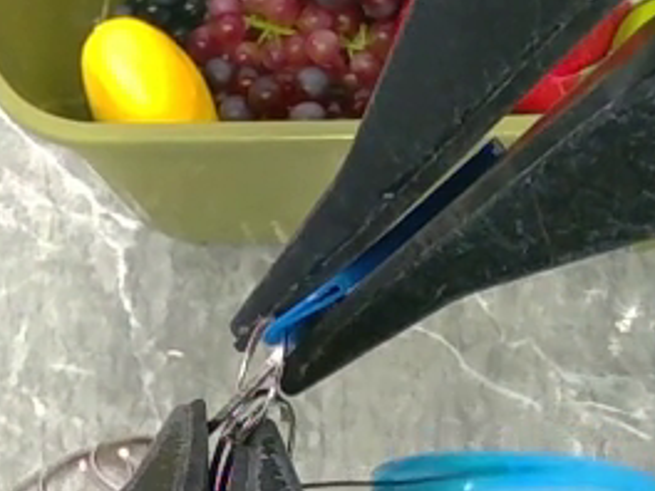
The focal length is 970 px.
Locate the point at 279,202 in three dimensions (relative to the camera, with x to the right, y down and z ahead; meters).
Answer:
(-0.024, -0.020, 0.475)

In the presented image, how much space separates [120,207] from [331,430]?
192 mm

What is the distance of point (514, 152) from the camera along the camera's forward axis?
0.108 m

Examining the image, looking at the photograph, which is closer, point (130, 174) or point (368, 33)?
point (130, 174)

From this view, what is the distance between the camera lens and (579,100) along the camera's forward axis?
10.0 cm

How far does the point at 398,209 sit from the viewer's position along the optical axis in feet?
0.380

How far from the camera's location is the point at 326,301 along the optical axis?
131 millimetres

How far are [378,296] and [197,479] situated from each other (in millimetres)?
33

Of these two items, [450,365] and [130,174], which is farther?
[450,365]

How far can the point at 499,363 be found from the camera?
518 millimetres

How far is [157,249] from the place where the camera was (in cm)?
57.5

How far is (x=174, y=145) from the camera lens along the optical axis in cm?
40.8

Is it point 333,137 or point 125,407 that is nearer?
point 333,137

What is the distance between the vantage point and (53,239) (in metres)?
0.588

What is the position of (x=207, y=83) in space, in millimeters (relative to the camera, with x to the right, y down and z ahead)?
(-67, -89, 544)

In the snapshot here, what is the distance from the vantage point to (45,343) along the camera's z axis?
56.0 cm

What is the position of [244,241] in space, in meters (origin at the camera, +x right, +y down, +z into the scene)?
(-0.048, -0.001, 0.554)

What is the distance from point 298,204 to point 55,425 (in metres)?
0.195

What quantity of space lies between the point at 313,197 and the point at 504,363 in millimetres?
142

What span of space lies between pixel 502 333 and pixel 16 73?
0.280 metres

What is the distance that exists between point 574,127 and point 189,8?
490mm

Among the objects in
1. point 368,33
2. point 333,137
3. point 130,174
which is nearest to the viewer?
point 333,137

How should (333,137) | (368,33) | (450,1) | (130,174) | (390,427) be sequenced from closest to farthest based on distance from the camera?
(450,1) → (333,137) → (130,174) → (390,427) → (368,33)
